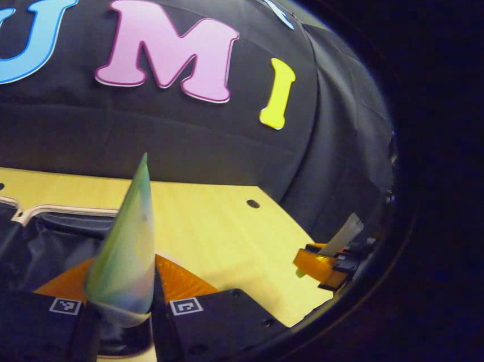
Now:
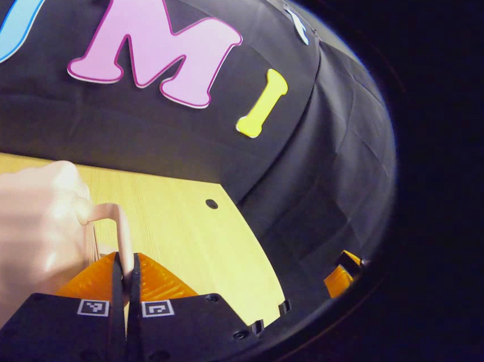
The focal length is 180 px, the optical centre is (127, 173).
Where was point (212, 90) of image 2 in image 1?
[229, 84]
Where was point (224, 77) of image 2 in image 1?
[235, 71]
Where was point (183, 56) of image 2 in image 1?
[194, 55]
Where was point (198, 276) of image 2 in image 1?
[255, 273]
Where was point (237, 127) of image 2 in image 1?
[261, 119]
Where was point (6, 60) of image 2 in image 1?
[38, 70]
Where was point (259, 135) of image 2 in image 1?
[284, 126]
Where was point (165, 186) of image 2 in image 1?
[204, 191]
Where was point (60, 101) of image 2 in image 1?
[90, 108]
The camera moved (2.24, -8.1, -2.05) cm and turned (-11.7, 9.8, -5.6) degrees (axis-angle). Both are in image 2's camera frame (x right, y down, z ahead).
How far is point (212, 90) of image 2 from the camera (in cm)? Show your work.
Same point in image 1: (229, 84)
Lens distortion: too large to triangulate
Depth by eye ≈ 38.9 cm
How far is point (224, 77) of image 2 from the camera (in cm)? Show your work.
Same point in image 1: (235, 71)
Lens distortion: too large to triangulate
Depth by eye ≈ 36.0 cm
